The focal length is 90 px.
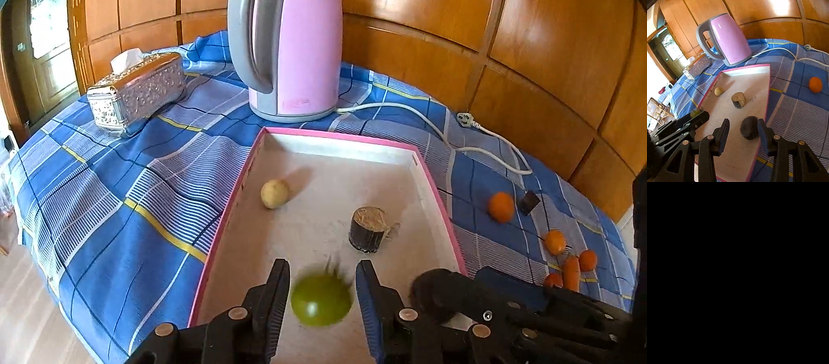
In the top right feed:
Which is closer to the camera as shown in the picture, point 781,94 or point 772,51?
point 781,94

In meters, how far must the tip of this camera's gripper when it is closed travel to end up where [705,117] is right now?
0.069

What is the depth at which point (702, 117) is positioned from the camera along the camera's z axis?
0.135 metres

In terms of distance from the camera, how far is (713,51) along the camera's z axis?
713 mm

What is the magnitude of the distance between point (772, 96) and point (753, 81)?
78 millimetres

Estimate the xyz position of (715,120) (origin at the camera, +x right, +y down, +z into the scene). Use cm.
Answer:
(-5.7, 7.6, 20.8)

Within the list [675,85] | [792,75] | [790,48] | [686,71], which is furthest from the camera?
[675,85]

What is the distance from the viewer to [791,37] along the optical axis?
0.303m

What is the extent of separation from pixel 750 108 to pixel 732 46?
0.253 meters

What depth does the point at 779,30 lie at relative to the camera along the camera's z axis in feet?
1.035

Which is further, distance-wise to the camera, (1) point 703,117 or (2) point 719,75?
(2) point 719,75

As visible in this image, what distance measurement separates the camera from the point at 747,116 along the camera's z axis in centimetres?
18.3

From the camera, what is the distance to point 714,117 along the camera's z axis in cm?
21.7

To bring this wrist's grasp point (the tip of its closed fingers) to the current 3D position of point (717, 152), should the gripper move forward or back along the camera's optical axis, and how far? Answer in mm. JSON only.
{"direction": "back", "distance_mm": 65}

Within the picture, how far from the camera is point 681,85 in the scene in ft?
1.886

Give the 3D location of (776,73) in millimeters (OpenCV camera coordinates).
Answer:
(118, -56, 246)

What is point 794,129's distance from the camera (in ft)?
0.411

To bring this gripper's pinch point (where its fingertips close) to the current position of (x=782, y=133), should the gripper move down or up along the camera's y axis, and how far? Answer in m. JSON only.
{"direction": "down", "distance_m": 0.032}

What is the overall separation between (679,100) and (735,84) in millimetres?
355

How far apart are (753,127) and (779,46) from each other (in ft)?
1.301

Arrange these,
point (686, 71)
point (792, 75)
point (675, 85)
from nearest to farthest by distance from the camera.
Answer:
point (792, 75), point (686, 71), point (675, 85)

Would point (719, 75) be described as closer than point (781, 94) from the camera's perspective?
No

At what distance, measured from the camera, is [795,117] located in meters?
0.140

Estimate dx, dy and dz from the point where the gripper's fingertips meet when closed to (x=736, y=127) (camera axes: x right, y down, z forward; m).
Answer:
(-0.013, 0.032, 0.048)

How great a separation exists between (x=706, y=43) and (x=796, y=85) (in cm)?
33.1

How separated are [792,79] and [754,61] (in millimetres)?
162

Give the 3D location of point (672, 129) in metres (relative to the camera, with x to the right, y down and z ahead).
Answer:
(-0.129, 0.070, 0.118)
